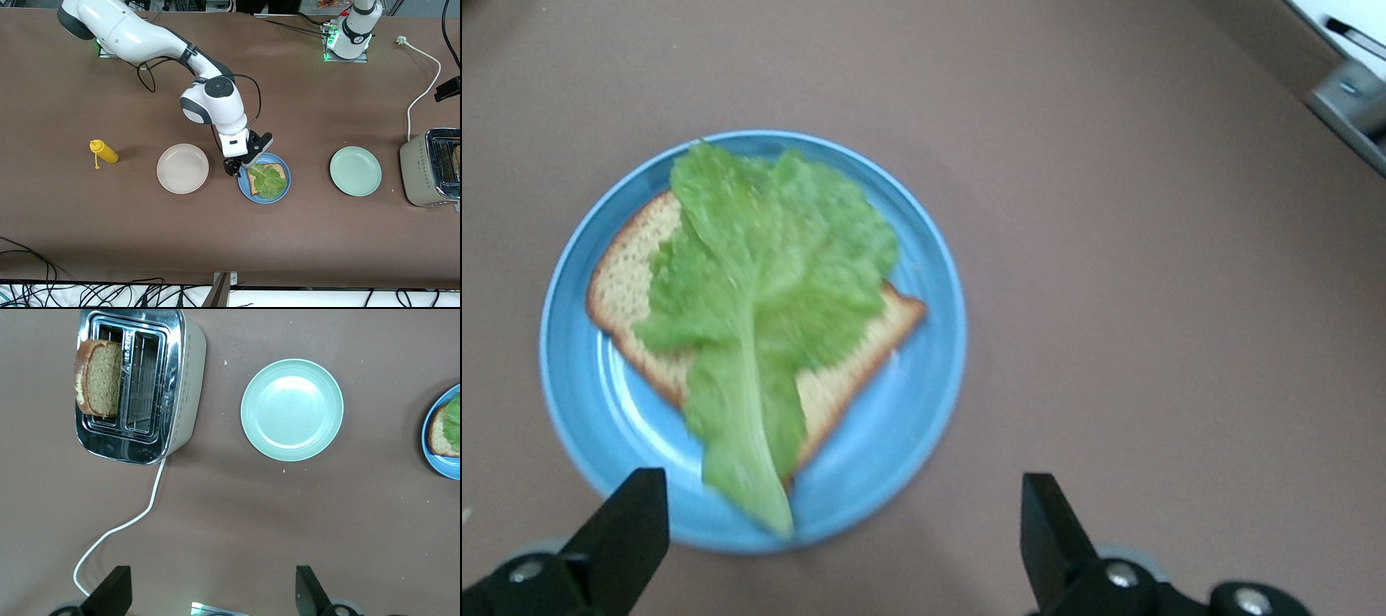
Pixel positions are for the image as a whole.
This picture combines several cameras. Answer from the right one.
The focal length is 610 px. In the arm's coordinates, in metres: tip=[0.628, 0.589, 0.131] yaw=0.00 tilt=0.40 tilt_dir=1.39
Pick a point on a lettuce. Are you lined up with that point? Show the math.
Lettuce: at (759, 311)
Spot straight below the gripper: (846, 463)
Gap right in the picture ≈ -0.039 m
Gap up in the picture ≈ 0.066 m
Picture right, in the arm's axes = (cos(yaw), sin(yaw)) = (cos(0.00), sin(0.00)) = (1.000, 0.000)
Picture up, in the arm's axes = (-sin(yaw), cos(yaw)) = (0.000, 1.000)
Move = gap right × picture right + gap up × picture up = -0.039 × (1.000, 0.000) + 0.066 × (0.000, 1.000) = (-0.039, 0.066) m
New position = tip + move = (0.628, 0.589) + (-0.039, 0.066) = (0.589, 0.655) m
Distance to move = √((-0.039)² + 0.066²) = 0.077 m
Lined up (within 0.02 m)? 0.077 ≥ 0.02, so no
